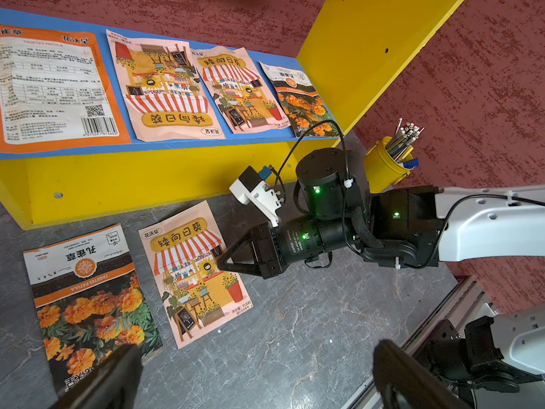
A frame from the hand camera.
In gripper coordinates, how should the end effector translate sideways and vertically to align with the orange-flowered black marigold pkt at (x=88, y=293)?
215 mm to the left, 136 mm down

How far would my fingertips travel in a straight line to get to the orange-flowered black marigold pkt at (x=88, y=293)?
approximately 308 mm

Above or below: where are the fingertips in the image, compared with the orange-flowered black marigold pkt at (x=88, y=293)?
below

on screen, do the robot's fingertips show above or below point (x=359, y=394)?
above

